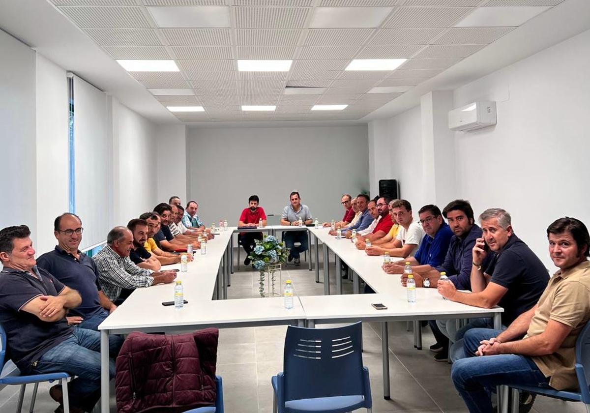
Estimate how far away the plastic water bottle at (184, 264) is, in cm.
460.5
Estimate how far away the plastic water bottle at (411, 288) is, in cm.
313.3
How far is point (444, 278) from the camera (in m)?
3.266
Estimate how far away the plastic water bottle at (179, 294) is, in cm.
310.7
